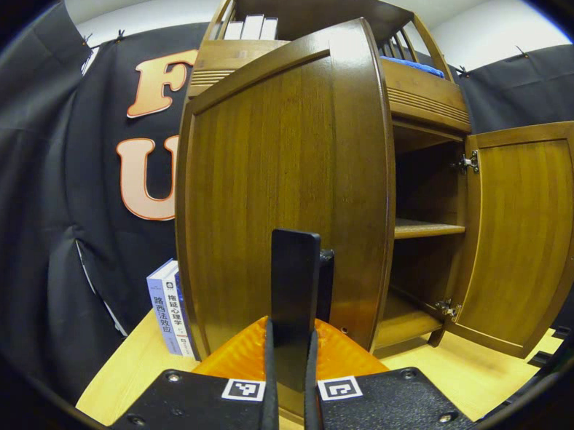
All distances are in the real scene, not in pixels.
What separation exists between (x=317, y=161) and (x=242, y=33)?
1.624 ft

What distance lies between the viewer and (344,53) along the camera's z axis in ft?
0.409

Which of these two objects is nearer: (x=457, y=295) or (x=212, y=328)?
(x=212, y=328)

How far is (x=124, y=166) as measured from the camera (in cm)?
68.8

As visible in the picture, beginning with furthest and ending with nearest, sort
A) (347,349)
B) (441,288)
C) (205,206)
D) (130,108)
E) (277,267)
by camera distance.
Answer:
(130,108)
(441,288)
(205,206)
(277,267)
(347,349)

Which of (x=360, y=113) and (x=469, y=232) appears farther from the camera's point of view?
(x=469, y=232)

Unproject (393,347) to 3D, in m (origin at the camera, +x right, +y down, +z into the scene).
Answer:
(0.275, 0.395, 0.467)

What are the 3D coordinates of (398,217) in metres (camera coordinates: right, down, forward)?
(0.350, 0.010, 0.676)

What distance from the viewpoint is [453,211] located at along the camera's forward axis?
0.432m

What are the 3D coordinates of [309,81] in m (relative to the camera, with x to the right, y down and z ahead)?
(0.017, -0.117, 0.152)

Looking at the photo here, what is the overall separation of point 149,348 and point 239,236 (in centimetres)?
54.2

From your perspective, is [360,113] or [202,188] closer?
[360,113]

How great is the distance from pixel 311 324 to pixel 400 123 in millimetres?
406

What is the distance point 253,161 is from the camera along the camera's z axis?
20.4 cm

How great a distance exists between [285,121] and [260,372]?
0.607 ft

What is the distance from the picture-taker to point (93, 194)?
0.677 m

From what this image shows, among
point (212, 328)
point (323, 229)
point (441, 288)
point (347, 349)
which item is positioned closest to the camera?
point (347, 349)

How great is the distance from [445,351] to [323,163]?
62.4 cm

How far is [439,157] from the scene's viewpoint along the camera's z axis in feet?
1.537

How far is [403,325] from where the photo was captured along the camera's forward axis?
469mm

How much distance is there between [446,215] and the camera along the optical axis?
0.455 m

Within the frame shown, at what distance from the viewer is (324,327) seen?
0.358ft

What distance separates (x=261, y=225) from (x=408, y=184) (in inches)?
22.71
